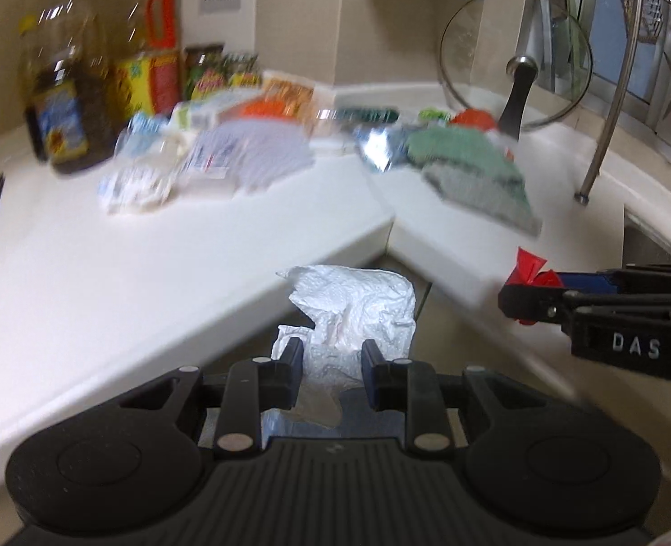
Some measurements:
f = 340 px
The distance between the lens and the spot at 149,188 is 27 cm.
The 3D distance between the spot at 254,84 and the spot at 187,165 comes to 29 cm.
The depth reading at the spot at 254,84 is 48 cm.
